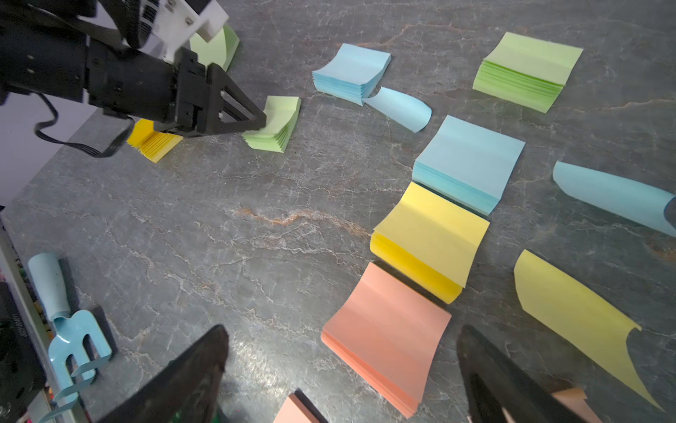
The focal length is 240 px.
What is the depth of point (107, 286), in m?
0.296
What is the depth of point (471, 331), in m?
0.088
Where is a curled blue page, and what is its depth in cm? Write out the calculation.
Position in the image: (402, 108)
Opposite edges: (391, 118), (405, 94)
Apparent size = sqrt((405 - 391)^2 + (118 - 94)^2) = 28 px
Physical size: about 3.2 cm
Depth = focal length * physical size / apparent size = 240 * 3.2 / 28 = 27.4 cm
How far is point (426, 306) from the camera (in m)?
0.195
